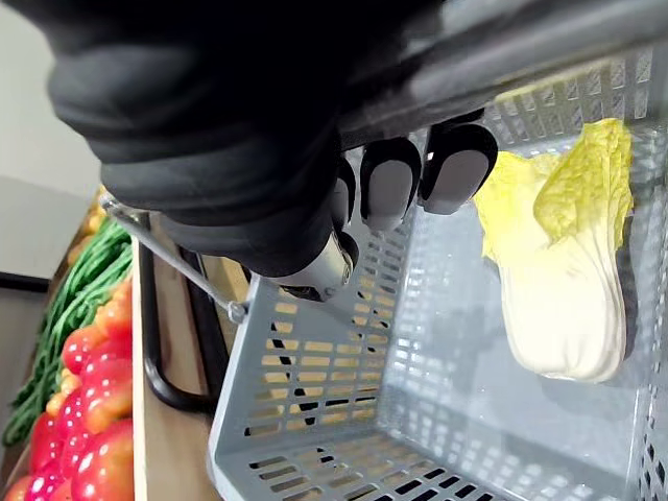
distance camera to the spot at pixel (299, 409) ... 291 millimetres
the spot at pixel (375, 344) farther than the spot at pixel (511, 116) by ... 65 millimetres
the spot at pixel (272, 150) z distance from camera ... 60 millimetres
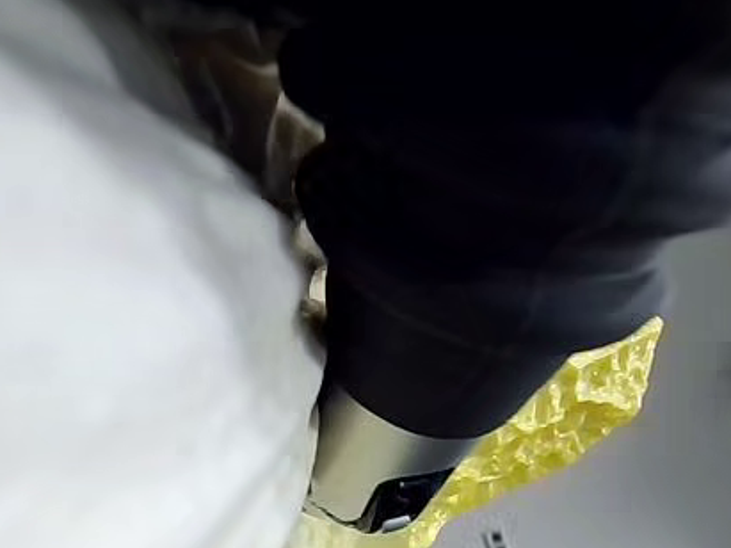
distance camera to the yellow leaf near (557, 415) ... 126 millimetres
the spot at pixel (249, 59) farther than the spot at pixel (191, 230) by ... 29 millimetres
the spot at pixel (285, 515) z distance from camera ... 64 millimetres
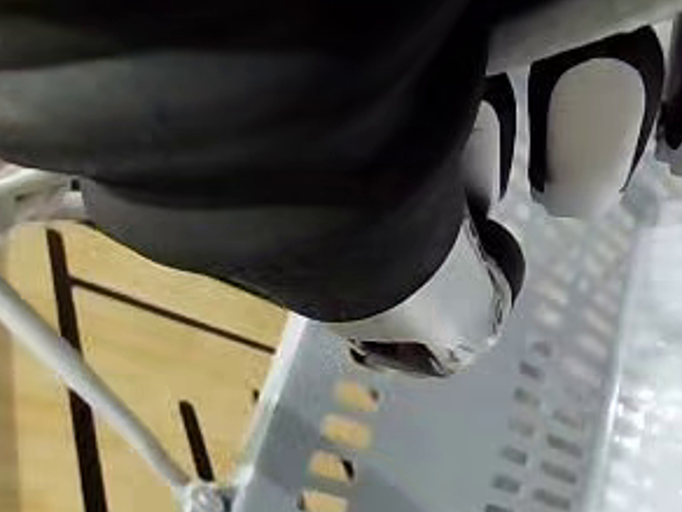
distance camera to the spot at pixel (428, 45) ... 63 millimetres
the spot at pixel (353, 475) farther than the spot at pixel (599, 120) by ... 129 millimetres
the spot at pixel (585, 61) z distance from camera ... 90 millimetres
